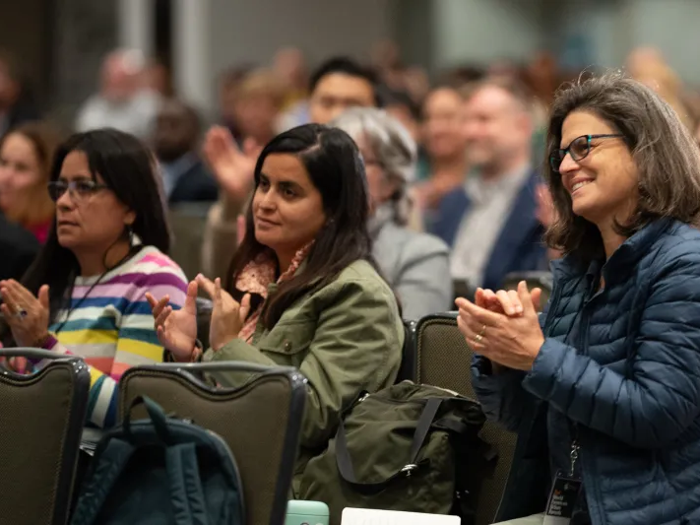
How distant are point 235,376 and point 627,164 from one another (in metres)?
1.06

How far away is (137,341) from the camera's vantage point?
6.92 meters

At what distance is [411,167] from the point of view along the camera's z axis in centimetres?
903

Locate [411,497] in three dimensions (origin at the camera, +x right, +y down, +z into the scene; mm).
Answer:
(136, 525, 5767)

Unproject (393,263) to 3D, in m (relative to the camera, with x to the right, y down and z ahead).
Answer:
(0.14, 0.00, 8.46)

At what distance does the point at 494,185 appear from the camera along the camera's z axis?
11.9 metres

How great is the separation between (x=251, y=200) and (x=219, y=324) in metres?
0.88

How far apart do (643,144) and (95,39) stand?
67.4ft

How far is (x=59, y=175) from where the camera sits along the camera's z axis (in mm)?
7409

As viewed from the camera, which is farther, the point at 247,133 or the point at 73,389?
the point at 247,133

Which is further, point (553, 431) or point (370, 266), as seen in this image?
point (370, 266)

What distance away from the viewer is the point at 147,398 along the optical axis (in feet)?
17.4

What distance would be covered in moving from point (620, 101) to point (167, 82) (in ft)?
58.0

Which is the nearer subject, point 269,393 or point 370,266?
point 269,393

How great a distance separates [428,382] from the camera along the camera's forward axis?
21.4 feet

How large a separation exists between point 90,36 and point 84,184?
60.9 ft

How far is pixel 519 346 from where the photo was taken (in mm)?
5143

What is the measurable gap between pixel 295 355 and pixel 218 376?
66 cm

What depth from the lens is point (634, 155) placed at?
5.33 m

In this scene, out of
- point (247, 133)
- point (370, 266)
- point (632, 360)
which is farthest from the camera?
point (247, 133)

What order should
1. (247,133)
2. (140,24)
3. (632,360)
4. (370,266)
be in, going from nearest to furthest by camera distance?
1. (632,360)
2. (370,266)
3. (247,133)
4. (140,24)

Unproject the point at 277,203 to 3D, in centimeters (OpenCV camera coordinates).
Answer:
(-19, -15, 672)

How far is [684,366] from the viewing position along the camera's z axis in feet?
16.4
